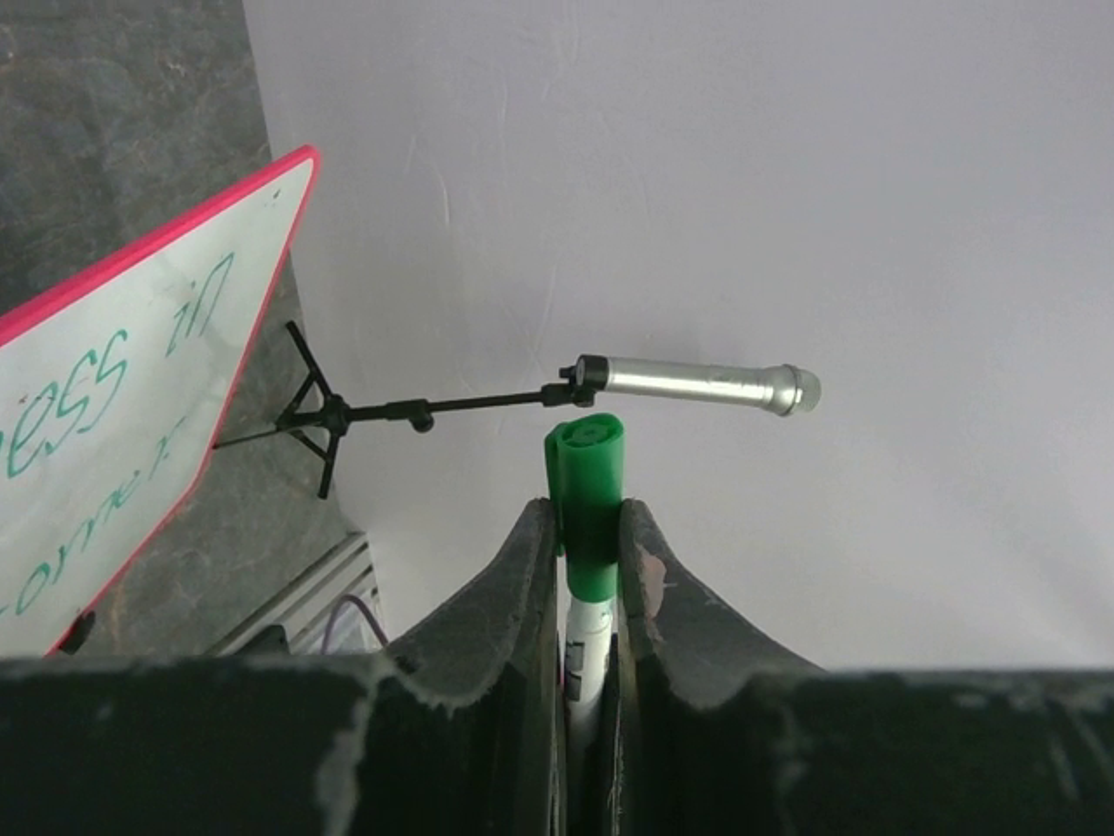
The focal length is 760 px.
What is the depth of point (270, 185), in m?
0.37
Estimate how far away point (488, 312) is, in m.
0.83
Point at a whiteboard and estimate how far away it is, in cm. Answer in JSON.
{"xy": [28, 448], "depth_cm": 27.3}
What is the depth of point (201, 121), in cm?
66.4
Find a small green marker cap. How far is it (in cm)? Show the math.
Pixel: (587, 443)
Endpoints: (556, 507), (618, 507)
Size in pixels = 618 - 556 = 62 px
Physical size ≈ 1.2 cm
Distance from the camera = focal length * physical size / size in pixels = 760 * 1.2 / 62 = 14.7 cm
